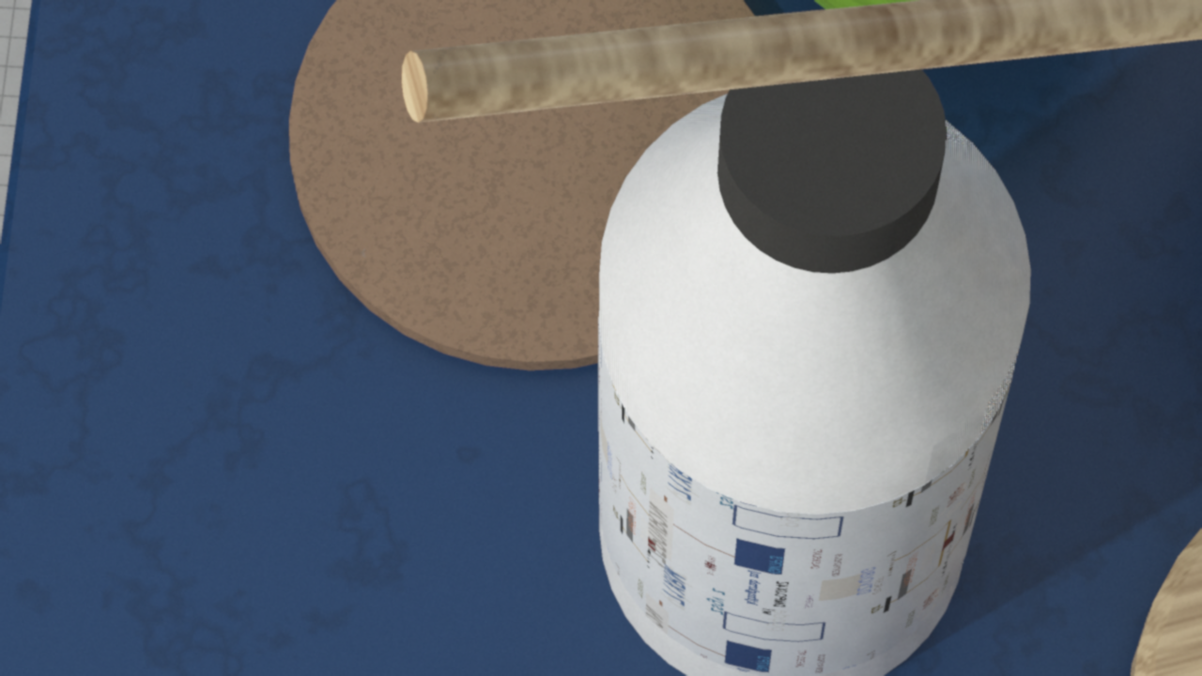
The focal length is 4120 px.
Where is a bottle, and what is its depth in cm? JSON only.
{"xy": [802, 375], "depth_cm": 56.6}
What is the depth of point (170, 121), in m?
0.722
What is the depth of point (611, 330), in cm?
58.6
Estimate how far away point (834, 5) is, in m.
0.697
